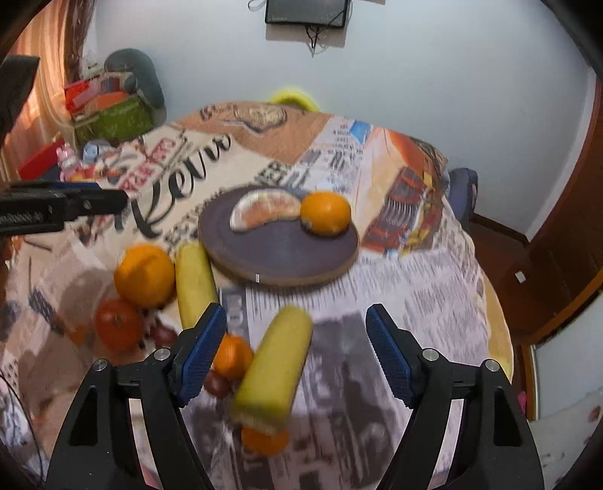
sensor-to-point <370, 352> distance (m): 0.194
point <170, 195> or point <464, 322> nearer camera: point <464, 322>
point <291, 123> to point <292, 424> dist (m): 0.557
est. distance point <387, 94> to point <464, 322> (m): 1.205
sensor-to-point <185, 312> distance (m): 0.175
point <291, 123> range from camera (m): 0.494
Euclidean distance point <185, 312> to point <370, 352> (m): 0.168
